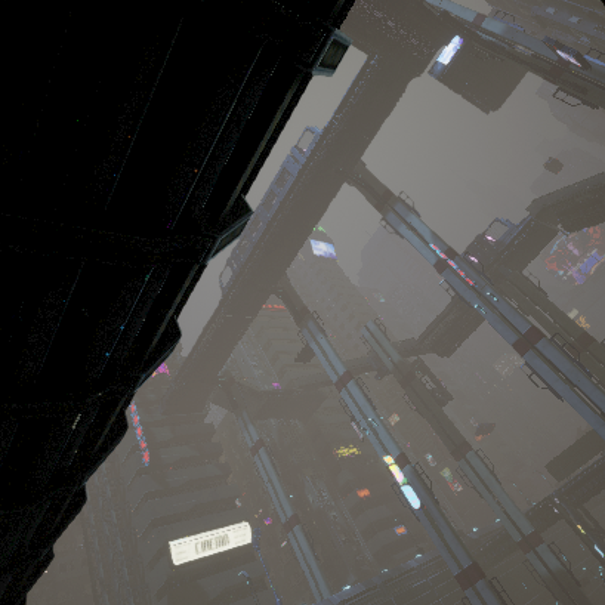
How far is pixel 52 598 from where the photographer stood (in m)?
66.0

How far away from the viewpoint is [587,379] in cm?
3224

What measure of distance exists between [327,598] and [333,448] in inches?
1134

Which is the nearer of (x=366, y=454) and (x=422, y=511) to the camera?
(x=422, y=511)

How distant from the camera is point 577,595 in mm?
41726

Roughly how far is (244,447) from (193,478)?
19.4m

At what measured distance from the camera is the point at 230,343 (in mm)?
57568

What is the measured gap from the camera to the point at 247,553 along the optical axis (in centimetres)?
5639

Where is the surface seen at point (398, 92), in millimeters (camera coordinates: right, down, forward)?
(8635, -19220, 42409)

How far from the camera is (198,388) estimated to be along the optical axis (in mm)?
61246

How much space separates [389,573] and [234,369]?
126 feet

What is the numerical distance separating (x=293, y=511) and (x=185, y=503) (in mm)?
12978

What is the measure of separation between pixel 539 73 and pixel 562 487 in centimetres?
3990

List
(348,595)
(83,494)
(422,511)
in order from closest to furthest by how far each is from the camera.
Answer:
1. (83,494)
2. (422,511)
3. (348,595)

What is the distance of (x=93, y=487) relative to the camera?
200 feet

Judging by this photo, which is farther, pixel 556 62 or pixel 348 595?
pixel 348 595

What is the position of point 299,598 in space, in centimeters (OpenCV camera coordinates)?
(-69, 3908, 6611)

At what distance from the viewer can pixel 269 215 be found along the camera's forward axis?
4806 centimetres

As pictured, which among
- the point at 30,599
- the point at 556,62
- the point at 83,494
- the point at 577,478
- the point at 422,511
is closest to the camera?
the point at 83,494

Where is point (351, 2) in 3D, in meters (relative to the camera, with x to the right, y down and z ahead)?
(0.43, -2.72, 4.13)

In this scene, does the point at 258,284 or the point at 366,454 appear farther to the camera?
the point at 366,454

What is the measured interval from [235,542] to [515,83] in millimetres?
57782

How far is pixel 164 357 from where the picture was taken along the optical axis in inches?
157
